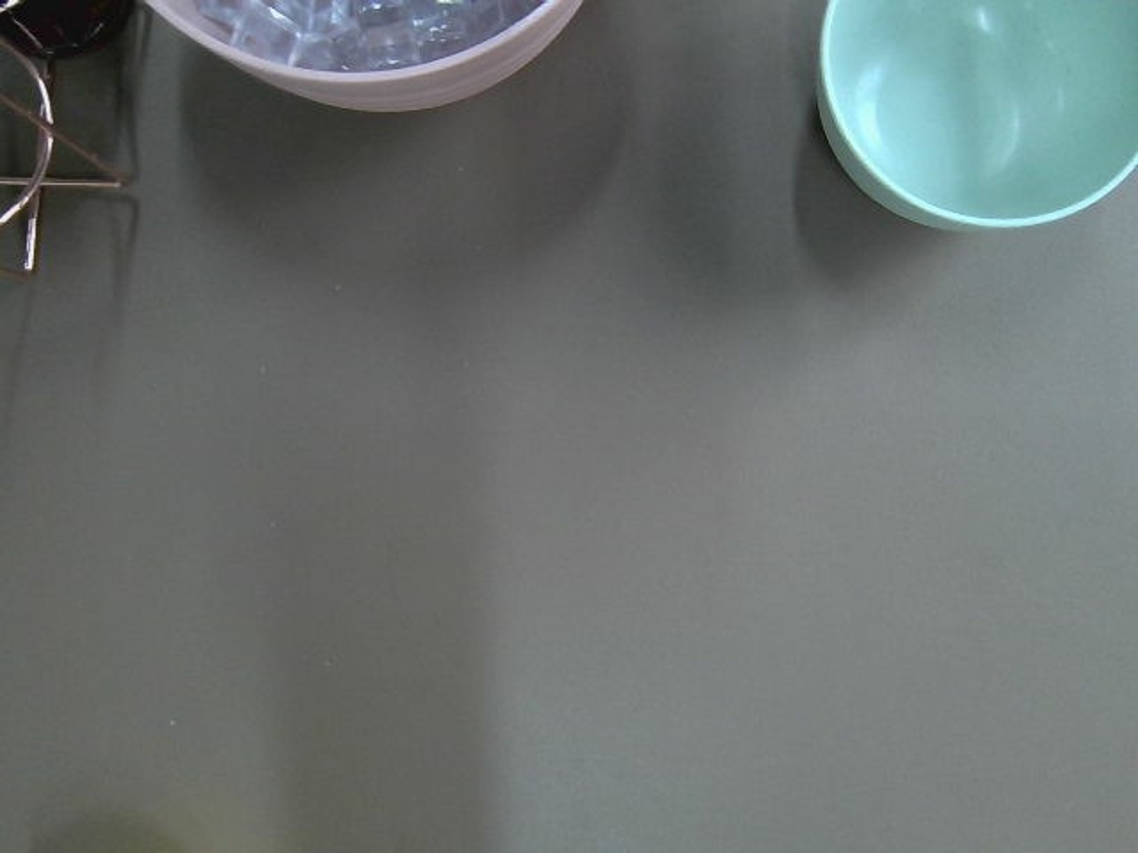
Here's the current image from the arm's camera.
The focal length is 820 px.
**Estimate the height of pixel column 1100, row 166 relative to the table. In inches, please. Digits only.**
1.9

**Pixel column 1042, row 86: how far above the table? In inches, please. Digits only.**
0.6

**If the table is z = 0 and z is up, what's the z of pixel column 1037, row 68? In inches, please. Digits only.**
0.6

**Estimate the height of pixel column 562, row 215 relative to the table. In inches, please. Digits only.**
0.0

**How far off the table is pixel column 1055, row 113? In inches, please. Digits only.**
0.8

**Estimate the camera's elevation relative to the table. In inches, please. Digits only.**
14.2

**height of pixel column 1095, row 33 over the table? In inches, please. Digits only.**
1.4

